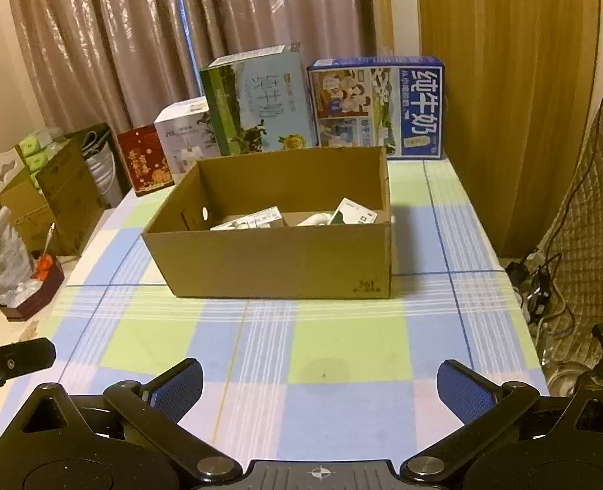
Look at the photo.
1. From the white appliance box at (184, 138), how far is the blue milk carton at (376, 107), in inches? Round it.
16 inches.
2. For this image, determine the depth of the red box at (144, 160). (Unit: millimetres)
785 millimetres.
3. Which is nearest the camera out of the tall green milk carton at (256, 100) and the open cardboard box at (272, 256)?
The open cardboard box.
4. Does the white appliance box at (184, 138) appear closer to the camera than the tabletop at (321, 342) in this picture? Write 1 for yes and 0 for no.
0
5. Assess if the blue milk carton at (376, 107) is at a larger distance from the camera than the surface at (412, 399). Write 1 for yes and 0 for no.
1
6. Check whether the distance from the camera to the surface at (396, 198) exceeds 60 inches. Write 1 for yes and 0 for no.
0
